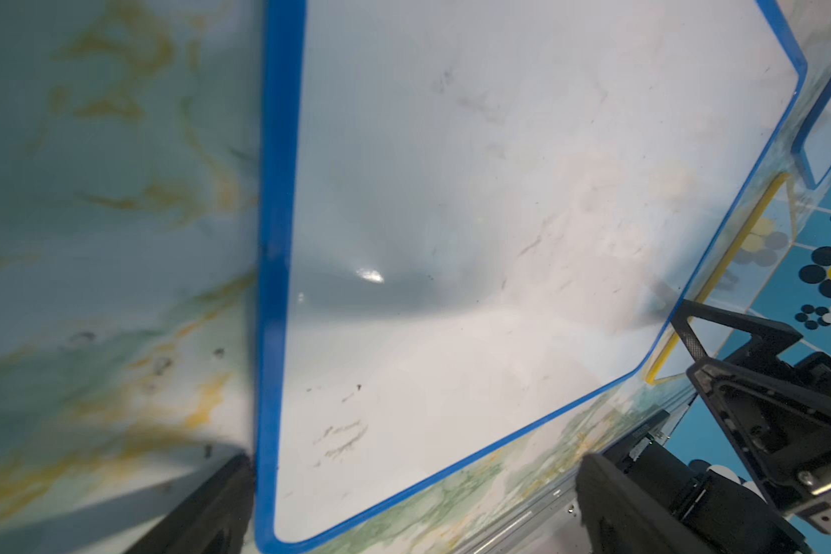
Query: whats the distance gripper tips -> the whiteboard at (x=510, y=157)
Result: Around 3.6 in.
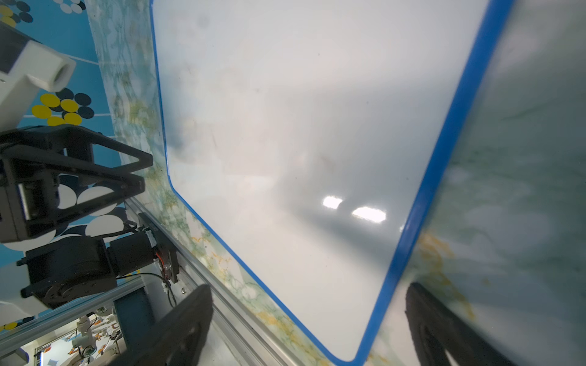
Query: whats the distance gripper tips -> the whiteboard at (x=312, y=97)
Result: Around 3.6 in.
